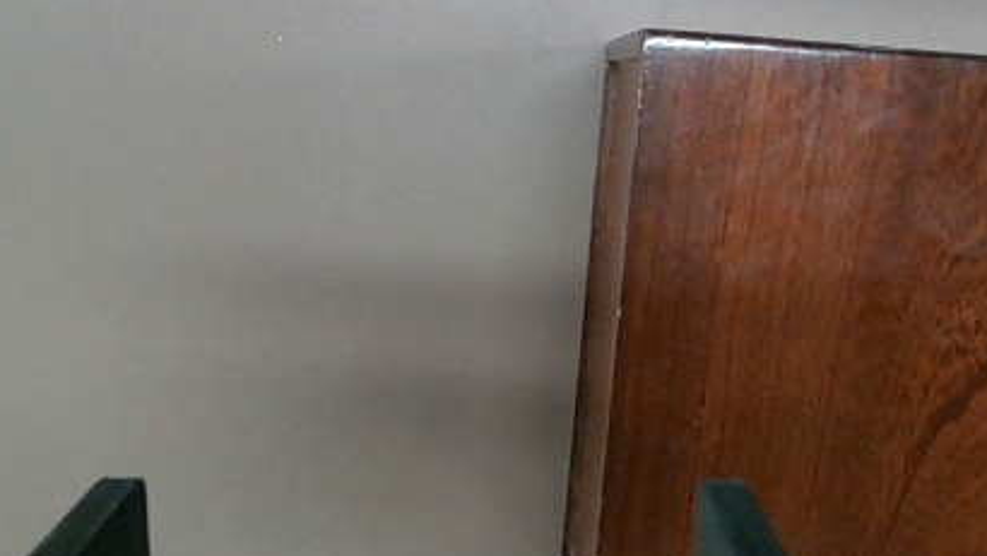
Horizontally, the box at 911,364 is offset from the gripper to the right.
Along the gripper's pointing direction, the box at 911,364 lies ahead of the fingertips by 20 centimeters.
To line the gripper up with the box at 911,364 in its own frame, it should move 18 centimeters to the right and 4 centimeters down.
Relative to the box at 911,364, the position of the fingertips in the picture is lower.
